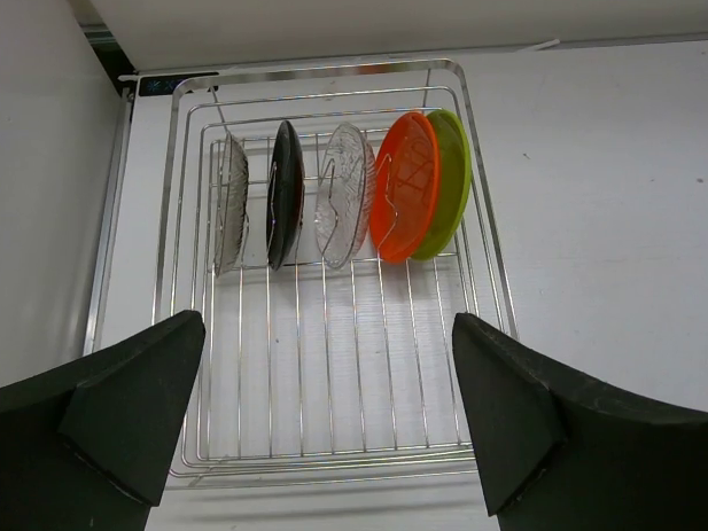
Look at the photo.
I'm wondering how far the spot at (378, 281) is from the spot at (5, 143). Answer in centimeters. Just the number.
39.1
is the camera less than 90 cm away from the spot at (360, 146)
yes
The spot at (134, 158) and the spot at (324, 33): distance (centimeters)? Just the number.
29.9
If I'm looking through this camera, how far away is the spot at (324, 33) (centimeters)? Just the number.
60.3
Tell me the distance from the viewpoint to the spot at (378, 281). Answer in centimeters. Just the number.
50.7
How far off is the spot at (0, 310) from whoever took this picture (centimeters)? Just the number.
39.6
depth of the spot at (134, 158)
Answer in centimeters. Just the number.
57.2
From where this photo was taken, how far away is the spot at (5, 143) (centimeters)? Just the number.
41.2
